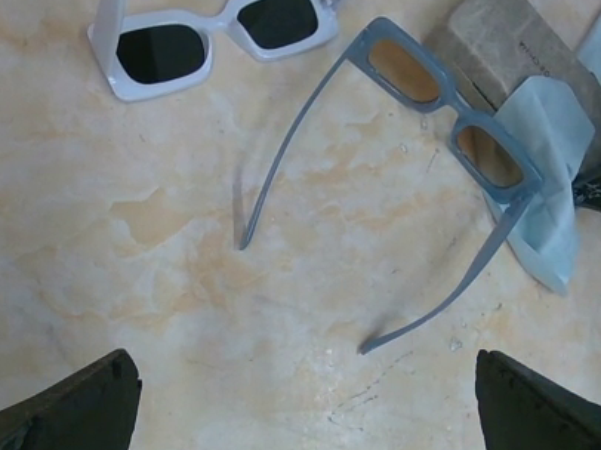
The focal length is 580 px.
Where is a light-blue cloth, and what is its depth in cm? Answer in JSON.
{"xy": [541, 114], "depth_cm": 36.0}
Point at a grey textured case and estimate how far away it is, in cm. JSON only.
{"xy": [495, 40], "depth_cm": 36.3}
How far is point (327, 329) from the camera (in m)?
0.338
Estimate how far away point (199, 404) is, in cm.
30.8
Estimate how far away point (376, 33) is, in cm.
32.9
